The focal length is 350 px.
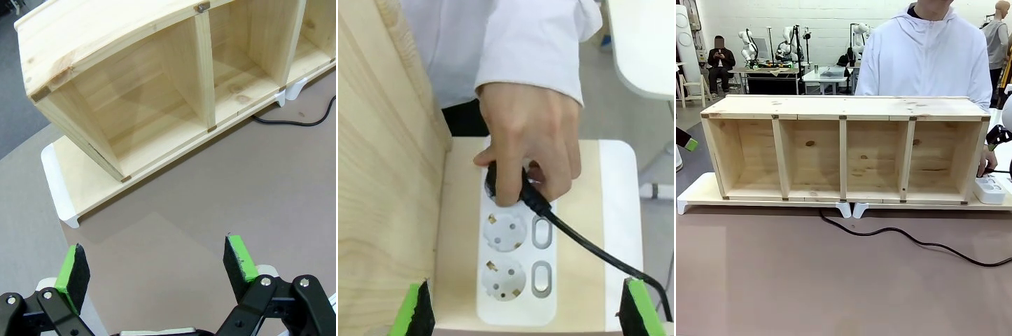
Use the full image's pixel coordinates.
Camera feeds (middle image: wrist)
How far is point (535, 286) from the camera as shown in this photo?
28.0 cm

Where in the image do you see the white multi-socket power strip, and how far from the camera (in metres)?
(517, 255), 0.290 metres

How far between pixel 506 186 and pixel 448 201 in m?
0.102

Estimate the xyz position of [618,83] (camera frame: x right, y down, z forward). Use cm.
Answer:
(49.7, -38.7, 147.1)

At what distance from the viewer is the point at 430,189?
30.5 centimetres

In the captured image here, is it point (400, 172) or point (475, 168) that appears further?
point (475, 168)

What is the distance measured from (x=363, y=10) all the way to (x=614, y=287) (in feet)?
1.013

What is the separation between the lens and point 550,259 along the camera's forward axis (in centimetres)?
28.7

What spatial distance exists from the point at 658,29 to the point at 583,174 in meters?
0.317

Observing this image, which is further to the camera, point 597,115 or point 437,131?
point 597,115

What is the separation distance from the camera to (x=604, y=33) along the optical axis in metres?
1.511

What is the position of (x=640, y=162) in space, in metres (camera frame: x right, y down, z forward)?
(0.548, -0.029, 1.339)

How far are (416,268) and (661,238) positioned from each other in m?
1.198

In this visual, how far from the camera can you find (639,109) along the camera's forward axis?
4.661 feet

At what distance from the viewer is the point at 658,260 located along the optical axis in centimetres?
120.4

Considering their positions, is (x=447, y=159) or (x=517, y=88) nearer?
(x=517, y=88)

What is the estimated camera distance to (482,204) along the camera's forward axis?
31.0 centimetres

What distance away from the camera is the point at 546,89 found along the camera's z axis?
25.5 centimetres
